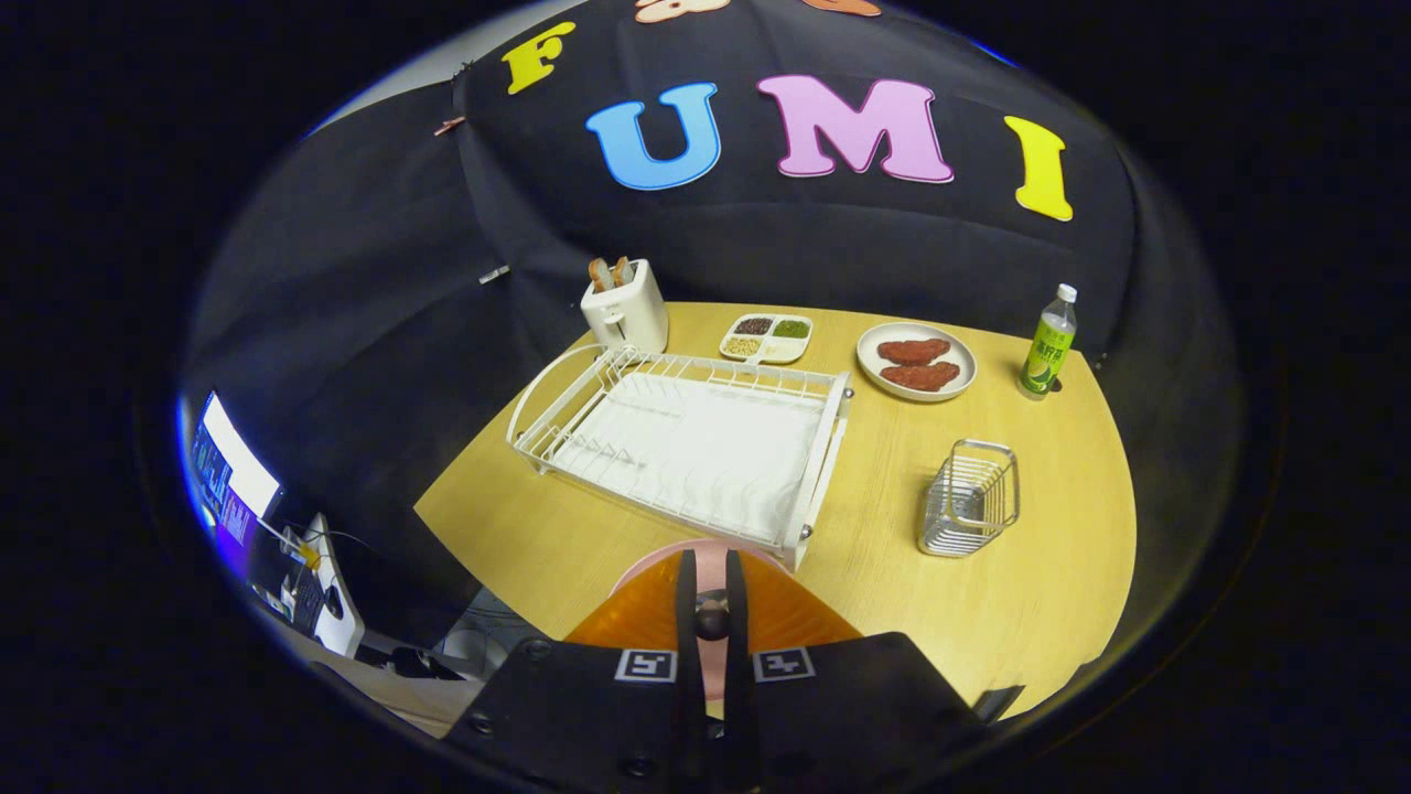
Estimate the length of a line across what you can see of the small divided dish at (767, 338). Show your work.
True size ≈ 16.0 cm
Opposite edges: (724, 336), (809, 341)
Size in the image = √((809 − 724)² + (341 − 336)²) = 85 px
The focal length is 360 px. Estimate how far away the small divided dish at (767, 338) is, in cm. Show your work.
Distance from the camera = focal length × true size / size in the image = 360 × 16.0 / 85 = 67.8 cm
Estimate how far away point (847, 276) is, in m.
0.699
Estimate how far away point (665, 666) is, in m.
0.061
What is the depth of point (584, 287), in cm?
95.6
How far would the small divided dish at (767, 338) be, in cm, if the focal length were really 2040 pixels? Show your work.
Distance from the camera = focal length × true size / size in the image = 2040 × 16.0 / 85 = 384.0 cm
